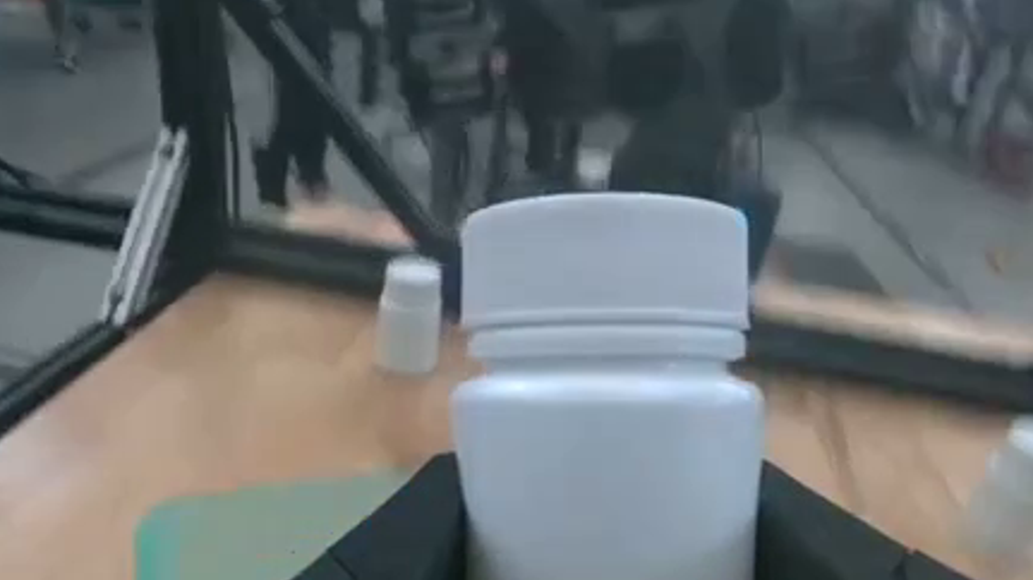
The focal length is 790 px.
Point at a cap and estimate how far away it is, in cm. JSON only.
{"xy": [576, 260], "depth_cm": 8.5}
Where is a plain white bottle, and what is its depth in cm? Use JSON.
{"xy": [607, 418], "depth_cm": 8.1}
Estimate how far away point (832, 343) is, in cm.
62.6
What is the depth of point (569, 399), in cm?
8.2
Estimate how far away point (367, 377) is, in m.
0.522
